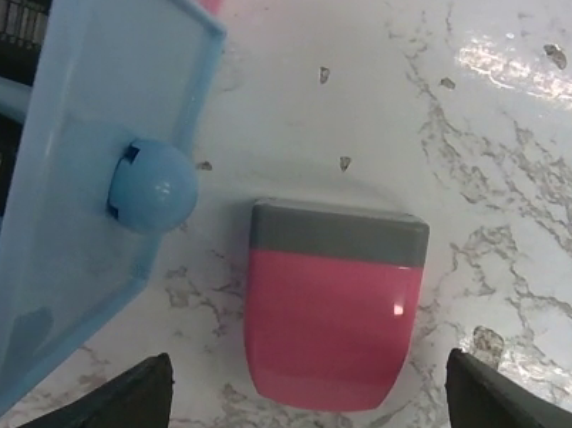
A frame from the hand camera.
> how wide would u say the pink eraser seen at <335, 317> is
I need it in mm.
Around 42 millimetres across.
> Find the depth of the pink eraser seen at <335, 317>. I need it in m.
Maybe 0.137 metres.
